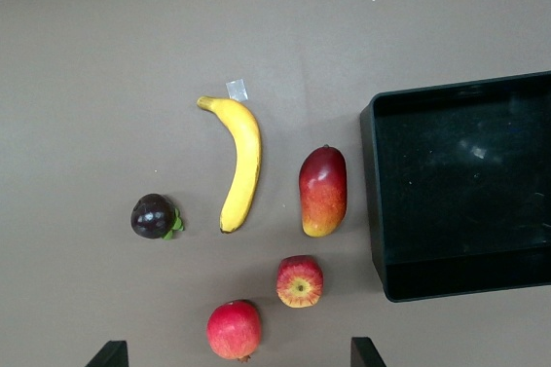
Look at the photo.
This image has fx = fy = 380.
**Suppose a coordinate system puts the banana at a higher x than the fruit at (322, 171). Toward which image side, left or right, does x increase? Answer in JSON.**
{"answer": "left"}

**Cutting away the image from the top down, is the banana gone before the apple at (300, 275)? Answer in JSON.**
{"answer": "yes"}

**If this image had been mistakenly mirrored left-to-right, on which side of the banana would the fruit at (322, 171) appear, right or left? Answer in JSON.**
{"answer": "left"}

